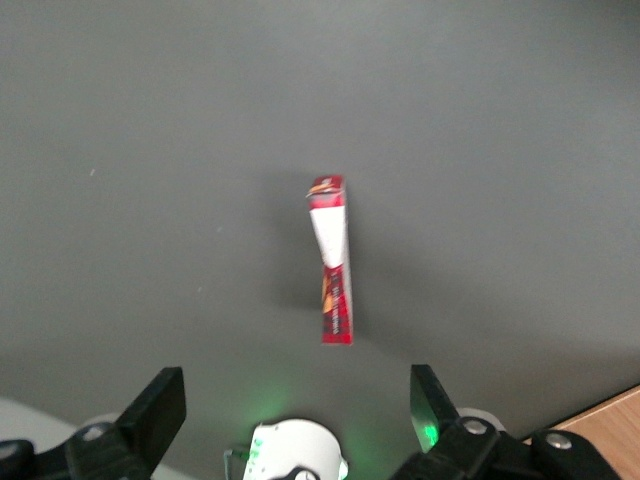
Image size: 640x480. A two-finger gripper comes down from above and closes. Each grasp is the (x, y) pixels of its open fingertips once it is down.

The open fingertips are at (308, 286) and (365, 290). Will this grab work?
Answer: Yes

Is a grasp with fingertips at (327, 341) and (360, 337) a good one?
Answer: No

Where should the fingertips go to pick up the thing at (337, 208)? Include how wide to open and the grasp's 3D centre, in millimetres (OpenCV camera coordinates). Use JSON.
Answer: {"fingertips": [[317, 267], [353, 264]], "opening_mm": 48, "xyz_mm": [16, 27, 509]}

